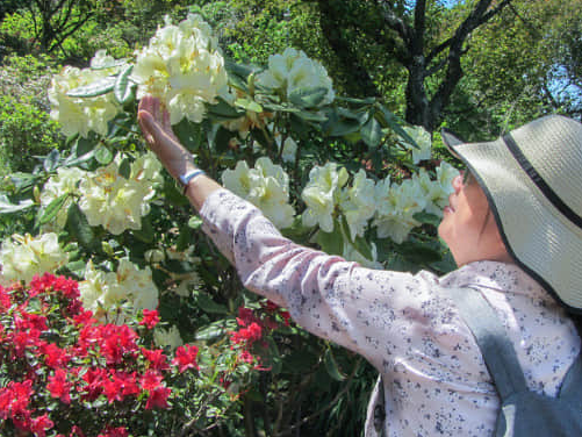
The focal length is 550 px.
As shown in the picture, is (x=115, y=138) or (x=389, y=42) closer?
(x=115, y=138)

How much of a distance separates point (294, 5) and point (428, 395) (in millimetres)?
6145

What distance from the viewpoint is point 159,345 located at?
1.72m

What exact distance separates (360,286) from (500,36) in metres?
8.86

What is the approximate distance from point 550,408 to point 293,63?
3.96 feet

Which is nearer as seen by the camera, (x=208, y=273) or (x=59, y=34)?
(x=208, y=273)

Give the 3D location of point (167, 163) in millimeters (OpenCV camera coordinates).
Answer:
(-282, -127, 1265)

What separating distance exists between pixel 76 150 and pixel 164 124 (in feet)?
1.43

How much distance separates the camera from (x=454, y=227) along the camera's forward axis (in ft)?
3.71

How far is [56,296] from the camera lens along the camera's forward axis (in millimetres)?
1584

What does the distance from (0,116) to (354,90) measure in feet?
15.0

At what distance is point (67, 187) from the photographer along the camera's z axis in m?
1.67

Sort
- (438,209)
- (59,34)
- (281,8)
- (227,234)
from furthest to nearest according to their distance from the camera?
(59,34) → (281,8) → (438,209) → (227,234)

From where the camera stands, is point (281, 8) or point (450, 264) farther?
point (281, 8)

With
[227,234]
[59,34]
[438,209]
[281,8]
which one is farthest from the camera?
[59,34]

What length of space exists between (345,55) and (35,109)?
390cm

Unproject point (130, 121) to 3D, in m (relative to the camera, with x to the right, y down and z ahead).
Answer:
(-0.45, -0.27, 1.57)

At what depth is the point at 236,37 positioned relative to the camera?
9.41m

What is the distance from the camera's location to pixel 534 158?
0.99 meters

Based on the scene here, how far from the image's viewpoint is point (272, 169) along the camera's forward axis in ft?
4.82

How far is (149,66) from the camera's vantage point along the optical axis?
135cm

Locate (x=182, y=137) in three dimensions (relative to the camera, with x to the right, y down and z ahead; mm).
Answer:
(-281, -211, 1438)

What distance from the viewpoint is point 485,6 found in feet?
18.6
